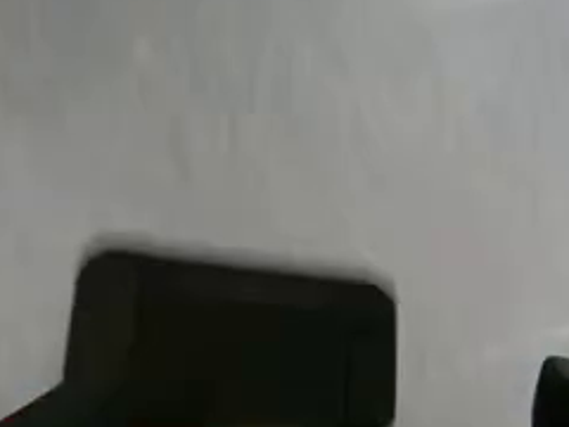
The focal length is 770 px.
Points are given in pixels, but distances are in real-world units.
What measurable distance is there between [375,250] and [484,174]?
0.05 m

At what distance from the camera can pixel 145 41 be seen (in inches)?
9.66

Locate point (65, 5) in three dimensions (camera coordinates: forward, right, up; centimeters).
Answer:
(24.4, -6.8, 6.4)

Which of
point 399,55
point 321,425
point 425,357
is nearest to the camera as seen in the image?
point 321,425

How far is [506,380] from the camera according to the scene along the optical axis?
231 millimetres

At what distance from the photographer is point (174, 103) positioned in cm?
24.0

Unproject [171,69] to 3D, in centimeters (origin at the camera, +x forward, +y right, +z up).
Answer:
(24.4, -3.5, 4.4)

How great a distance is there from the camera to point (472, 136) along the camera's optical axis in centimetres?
26.1

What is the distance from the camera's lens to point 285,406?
0.419ft

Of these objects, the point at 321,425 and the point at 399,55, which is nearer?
the point at 321,425

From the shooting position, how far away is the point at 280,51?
0.839 feet

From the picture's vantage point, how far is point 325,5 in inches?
10.48

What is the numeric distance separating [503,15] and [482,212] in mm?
79

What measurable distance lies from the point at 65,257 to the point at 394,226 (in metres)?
0.10

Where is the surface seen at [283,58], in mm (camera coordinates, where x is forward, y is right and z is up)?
(255, 0, 50)

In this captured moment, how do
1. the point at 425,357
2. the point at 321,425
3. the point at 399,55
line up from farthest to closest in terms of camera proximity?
the point at 399,55 > the point at 425,357 > the point at 321,425

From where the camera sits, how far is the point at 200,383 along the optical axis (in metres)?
0.13

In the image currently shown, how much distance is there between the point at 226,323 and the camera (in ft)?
0.43

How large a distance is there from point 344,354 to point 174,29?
0.15 metres

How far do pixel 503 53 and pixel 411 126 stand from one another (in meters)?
0.05

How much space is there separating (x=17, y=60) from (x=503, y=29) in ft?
0.54

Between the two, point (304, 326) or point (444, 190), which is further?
point (444, 190)
